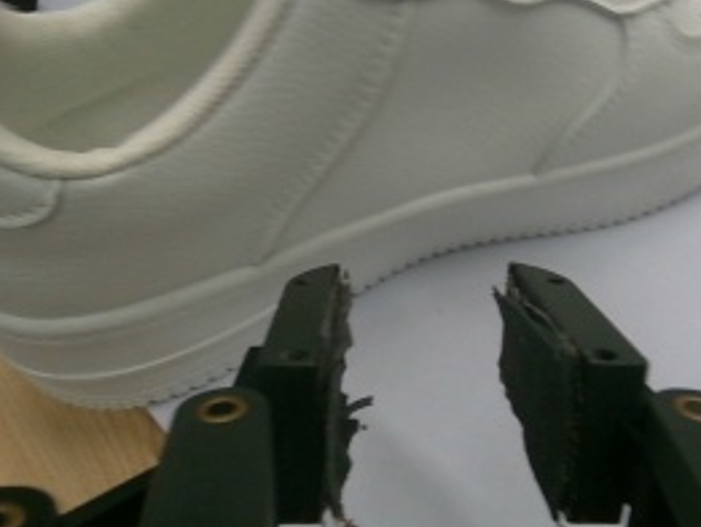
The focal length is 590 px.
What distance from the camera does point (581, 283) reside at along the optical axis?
0.574 ft

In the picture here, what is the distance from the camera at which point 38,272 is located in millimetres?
125

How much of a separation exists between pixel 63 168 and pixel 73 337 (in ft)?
0.152

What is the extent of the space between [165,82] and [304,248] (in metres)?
0.069

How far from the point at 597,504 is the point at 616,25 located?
0.120m

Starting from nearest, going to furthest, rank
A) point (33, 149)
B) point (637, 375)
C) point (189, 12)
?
point (637, 375) → point (33, 149) → point (189, 12)

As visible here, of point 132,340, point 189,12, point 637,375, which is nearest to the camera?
point 637,375

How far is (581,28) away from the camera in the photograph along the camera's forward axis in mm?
140

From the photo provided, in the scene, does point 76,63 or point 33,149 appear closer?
point 33,149

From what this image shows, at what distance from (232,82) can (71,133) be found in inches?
3.05

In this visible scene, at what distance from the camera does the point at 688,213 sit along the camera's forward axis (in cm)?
18.9

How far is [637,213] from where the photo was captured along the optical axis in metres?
0.189

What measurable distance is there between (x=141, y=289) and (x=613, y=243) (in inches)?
5.59

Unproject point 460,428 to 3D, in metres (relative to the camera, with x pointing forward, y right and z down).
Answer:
(0.149, 0.029, 0.043)

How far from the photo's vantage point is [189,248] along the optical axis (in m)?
0.132

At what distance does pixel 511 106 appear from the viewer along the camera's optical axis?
0.144 meters

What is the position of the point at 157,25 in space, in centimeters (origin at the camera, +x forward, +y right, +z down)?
(16.4, -5.3, -6.5)

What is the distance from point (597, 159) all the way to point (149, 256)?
124 mm

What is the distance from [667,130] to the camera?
167 mm

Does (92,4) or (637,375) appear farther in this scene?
(92,4)

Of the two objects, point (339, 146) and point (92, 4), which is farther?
point (92, 4)

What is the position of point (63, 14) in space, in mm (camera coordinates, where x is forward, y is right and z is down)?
(155, -74, -64)

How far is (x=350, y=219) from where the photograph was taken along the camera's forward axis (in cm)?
15.0
